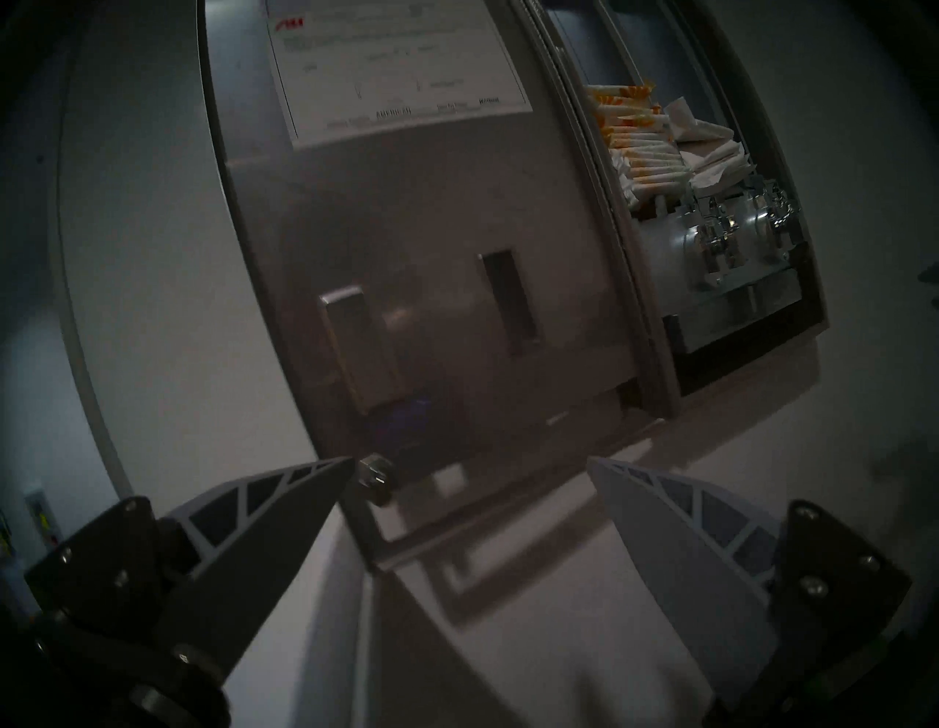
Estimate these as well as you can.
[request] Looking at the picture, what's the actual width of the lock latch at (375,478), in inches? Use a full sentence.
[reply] A gripper closing on the lock latch at (375,478) needs an opening of about 1.0 in.
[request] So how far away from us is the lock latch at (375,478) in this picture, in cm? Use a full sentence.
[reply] The lock latch at (375,478) has a depth from the camera of 25.7 cm.
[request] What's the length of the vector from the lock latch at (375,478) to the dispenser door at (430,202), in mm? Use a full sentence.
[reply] As the crow flies, the lock latch at (375,478) to the dispenser door at (430,202) is 214 mm.
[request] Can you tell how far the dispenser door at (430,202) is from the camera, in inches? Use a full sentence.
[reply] The z-distance from the camera to the dispenser door at (430,202) is 10.7 in.
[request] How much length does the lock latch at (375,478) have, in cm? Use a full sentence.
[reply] The actual length of the lock latch at (375,478) is close to 3.9 cm.
